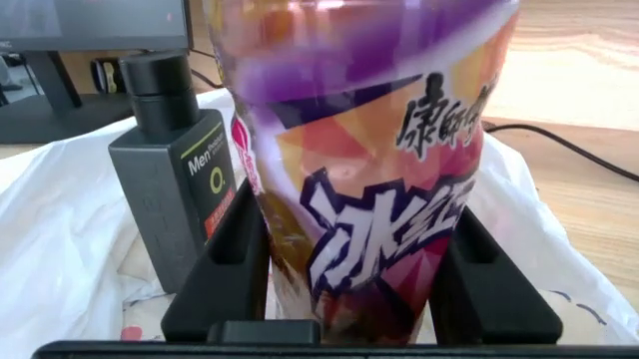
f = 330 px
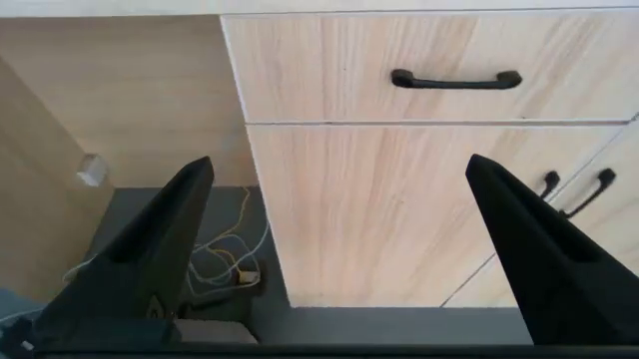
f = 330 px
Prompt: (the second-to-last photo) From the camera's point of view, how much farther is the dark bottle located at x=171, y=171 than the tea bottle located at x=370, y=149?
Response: Estimated 3.8 inches.

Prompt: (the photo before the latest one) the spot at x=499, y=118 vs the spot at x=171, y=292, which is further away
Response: My answer is the spot at x=499, y=118.

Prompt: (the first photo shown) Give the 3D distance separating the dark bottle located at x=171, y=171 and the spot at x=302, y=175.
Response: Best guess: 4.4 inches.

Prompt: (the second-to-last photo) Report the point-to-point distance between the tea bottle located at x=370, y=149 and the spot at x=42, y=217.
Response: Approximately 8.1 inches.

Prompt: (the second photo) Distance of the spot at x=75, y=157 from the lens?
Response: It's 41.4 inches away.

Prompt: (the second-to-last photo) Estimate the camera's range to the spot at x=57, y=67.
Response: I'd say 17.9 inches.

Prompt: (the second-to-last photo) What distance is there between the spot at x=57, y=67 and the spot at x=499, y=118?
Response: Straight line: 23.5 inches.

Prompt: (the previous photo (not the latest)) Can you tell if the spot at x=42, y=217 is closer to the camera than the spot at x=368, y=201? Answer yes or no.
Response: No

